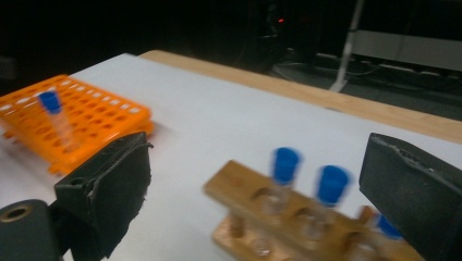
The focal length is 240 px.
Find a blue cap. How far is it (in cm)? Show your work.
Pixel: (333, 179)
Edge pixels: (328, 206), (337, 167)
Size in pixels = √((337 - 328)² + (206 - 167)²) = 40 px
True size ≈ 2.2 cm
Depth = focal length · true size / size in pixels = 240 · 2.2 / 40 = 13.2 cm
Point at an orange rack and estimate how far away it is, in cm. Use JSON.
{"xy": [105, 116], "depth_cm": 31.9}
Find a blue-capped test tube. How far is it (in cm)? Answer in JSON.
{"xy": [286, 154], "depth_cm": 13.7}
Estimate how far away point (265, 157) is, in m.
0.311
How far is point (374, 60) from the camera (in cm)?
185.0
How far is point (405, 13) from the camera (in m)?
1.435
